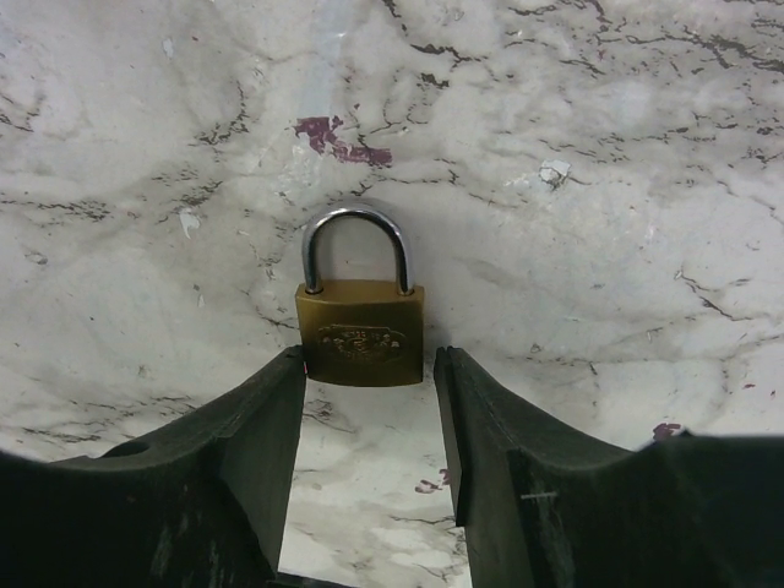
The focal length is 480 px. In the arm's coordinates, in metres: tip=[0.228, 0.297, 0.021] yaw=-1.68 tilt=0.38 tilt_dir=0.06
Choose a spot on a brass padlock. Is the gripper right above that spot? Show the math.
Brass padlock: at (360, 333)
Where the gripper would land: (376, 360)
Error right in the image ≈ -0.004 m
Error up in the image ≈ 0.011 m
Image right, in the arm's axes = (cos(yaw), sin(yaw)) = (cos(-1.68), sin(-1.68)) = (-0.109, -0.994)
Image up, in the arm's axes = (-sin(yaw), cos(yaw)) = (0.994, -0.109)
Move = error right · image right + error up · image up = -0.004 · (-0.109, -0.994) + 0.011 · (0.994, -0.109) = (0.011, 0.003) m
Goal = tip + move = (0.228, 0.297) + (0.011, 0.003) = (0.239, 0.300) m
Length of the move = √(0.011² + 0.003²) = 0.011 m
Lined up (within 0.02 m)? 0.011 < 0.02, so yes
